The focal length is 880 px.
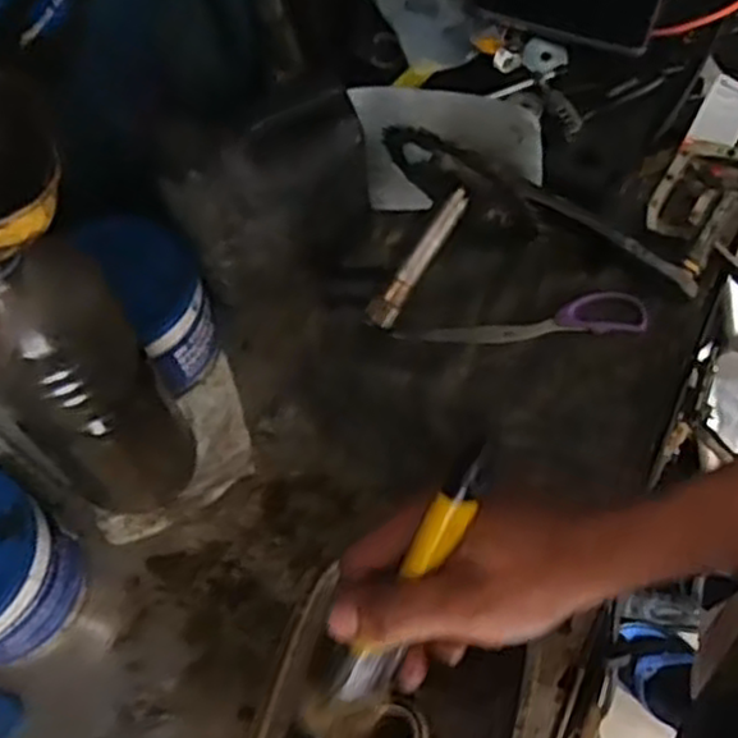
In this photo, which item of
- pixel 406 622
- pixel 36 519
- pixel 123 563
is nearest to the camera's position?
pixel 406 622

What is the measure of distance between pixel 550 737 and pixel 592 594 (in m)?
0.178

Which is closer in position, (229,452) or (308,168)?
(308,168)

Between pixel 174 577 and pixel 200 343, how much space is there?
157mm

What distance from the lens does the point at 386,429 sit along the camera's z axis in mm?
634

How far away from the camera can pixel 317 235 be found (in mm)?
633

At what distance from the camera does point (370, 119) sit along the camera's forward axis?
0.685m

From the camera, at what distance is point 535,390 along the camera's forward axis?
2.075 ft

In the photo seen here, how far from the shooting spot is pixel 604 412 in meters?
0.616

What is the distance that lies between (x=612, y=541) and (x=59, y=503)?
38.4 centimetres

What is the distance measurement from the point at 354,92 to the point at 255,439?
26.8 cm

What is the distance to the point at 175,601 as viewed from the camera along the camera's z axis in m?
0.612

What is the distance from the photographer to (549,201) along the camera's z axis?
628 mm

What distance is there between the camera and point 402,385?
0.646 metres

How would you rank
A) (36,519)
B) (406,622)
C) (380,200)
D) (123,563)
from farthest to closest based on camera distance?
(380,200)
(123,563)
(36,519)
(406,622)

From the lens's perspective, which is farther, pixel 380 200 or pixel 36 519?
pixel 380 200

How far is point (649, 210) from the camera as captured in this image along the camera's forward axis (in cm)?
64.8

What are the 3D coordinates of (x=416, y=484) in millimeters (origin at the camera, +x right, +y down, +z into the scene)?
(36, 79, 621)

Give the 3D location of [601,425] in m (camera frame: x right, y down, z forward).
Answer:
(0.168, 0.040, 0.612)

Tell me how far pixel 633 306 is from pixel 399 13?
11.85 inches

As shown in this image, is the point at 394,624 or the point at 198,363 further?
the point at 198,363

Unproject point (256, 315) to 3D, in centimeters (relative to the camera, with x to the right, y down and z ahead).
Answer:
(-8.1, -4.3, 69.6)

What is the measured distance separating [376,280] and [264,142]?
15.8 centimetres
